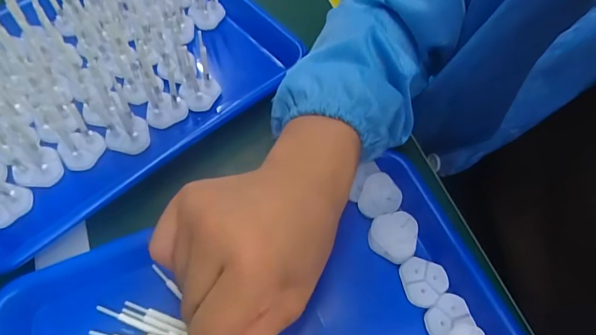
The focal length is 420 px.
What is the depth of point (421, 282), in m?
0.32
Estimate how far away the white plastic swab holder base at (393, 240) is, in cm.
33.3
